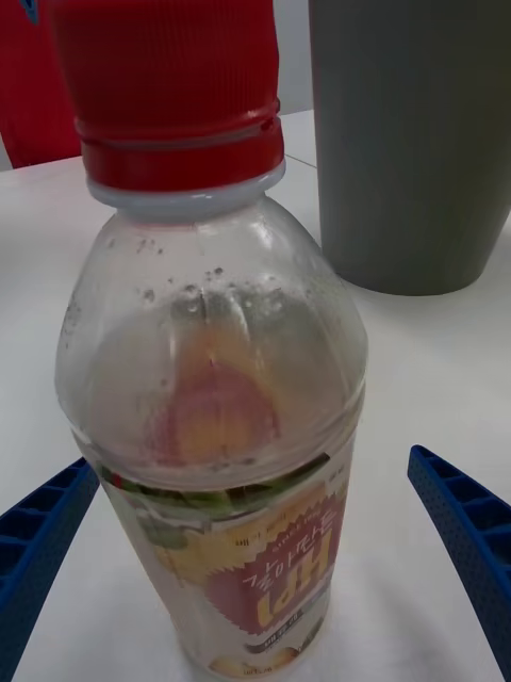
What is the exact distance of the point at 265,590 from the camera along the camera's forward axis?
10.6 cm

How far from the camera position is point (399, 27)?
0.778 ft

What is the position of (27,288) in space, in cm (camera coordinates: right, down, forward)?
(-22.0, -5.5, 40.8)

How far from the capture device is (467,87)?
0.249 metres

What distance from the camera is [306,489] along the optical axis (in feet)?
0.276

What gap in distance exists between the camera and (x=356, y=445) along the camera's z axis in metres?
0.246

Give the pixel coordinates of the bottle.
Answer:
(212,385)

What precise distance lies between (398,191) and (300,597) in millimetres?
275

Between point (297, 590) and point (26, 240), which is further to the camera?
point (26, 240)

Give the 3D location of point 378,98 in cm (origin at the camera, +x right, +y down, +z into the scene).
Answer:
(8.3, -15.9, 26.8)

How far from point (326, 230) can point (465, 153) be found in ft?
0.422

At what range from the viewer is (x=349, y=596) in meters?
0.184

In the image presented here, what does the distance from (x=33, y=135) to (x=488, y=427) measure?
2.977 feet

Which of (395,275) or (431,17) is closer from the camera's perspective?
(431,17)

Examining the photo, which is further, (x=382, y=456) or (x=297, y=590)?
(x=382, y=456)

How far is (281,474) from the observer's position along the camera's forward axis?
0.248ft

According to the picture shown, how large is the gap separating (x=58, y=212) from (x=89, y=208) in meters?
0.042

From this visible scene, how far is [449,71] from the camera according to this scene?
0.802 ft
